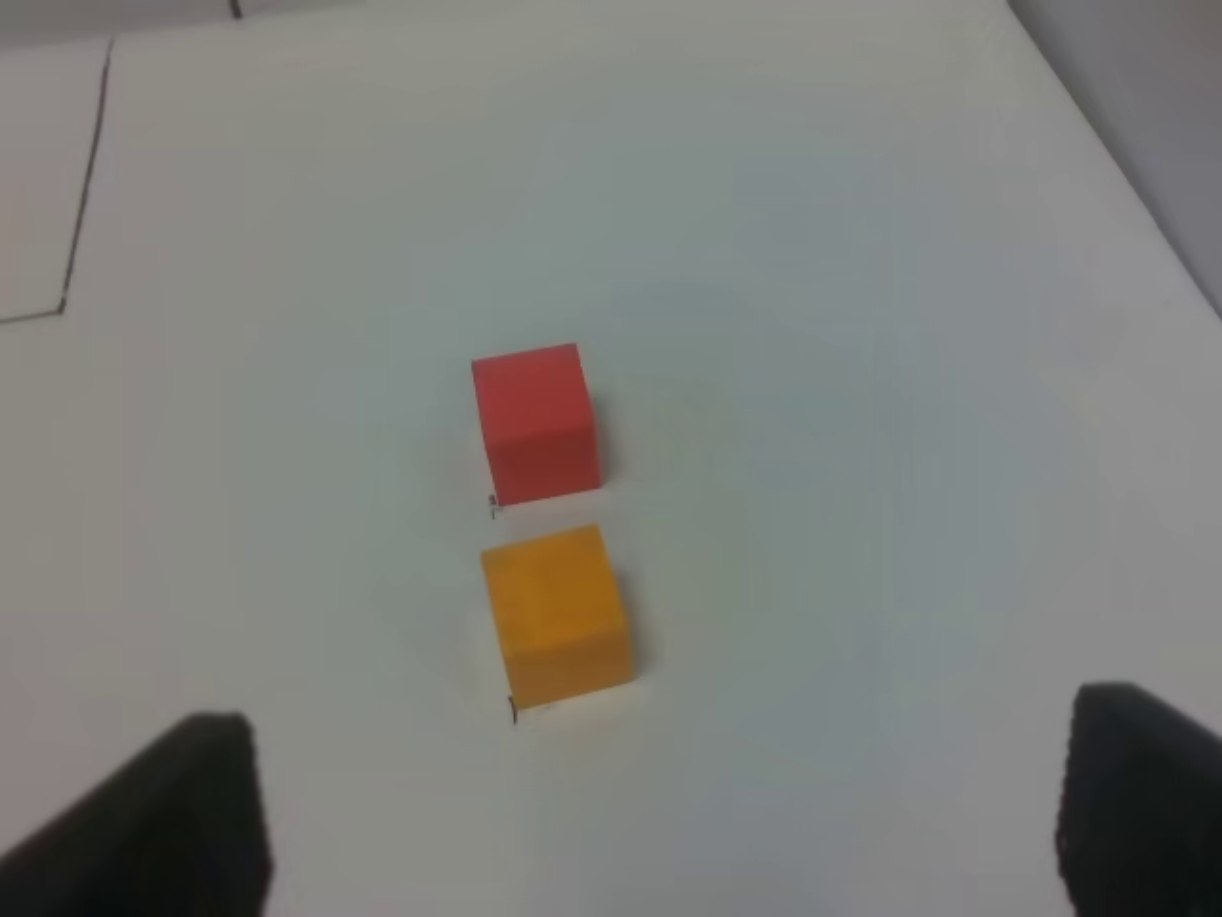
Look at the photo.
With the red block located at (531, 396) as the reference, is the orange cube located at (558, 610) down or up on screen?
down

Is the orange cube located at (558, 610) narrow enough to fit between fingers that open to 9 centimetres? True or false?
true

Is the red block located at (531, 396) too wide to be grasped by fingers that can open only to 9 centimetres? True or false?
false

